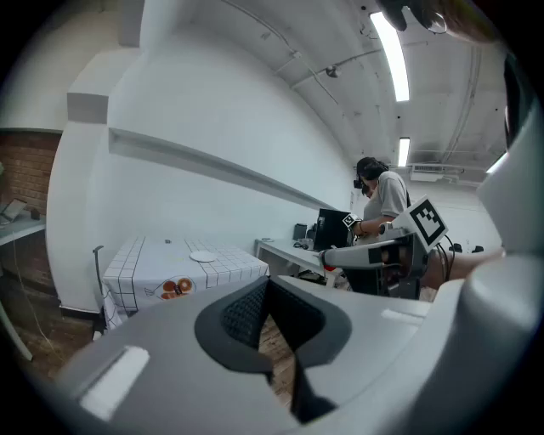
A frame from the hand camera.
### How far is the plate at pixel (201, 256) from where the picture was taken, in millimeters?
approximately 711mm

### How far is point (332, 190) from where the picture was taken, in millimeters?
approximately 2829mm

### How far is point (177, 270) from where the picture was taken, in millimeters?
approximately 482mm

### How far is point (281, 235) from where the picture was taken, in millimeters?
approximately 1870mm

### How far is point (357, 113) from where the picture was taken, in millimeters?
approximately 2027mm

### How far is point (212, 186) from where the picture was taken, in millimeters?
approximately 1169mm

